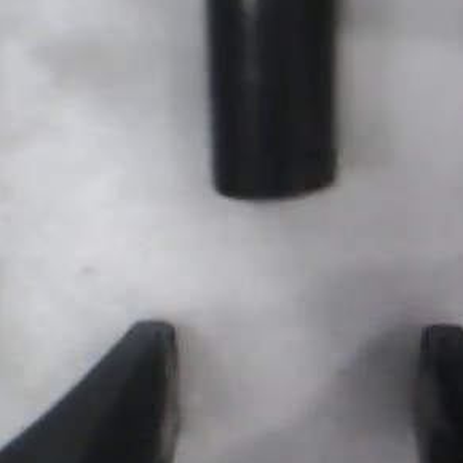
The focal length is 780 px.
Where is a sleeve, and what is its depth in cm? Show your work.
Location: (270, 69)
Edges: (209, 71), (336, 71)
Size in pixels = 336 - 209 = 127 px
Actual size ≈ 1.7 cm
Distance from the camera = focal length * actual size / size in pixels = 780 * 1.7 / 127 = 10.4 cm
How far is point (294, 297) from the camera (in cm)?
12.3
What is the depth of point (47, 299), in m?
0.12
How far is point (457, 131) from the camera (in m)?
0.12
